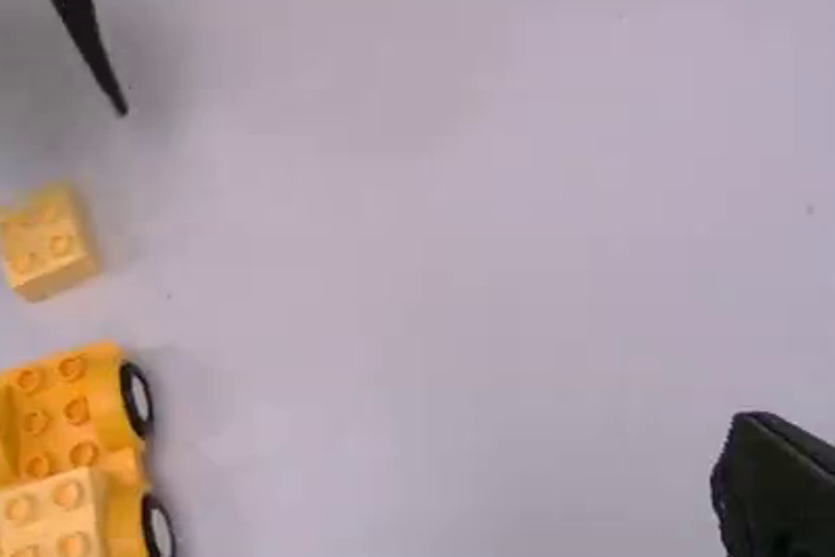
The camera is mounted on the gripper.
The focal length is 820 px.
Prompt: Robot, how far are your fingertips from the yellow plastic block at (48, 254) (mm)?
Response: 260 millimeters

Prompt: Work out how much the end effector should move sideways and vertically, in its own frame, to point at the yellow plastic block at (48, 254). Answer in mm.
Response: left by 115 millimeters, then down by 103 millimeters

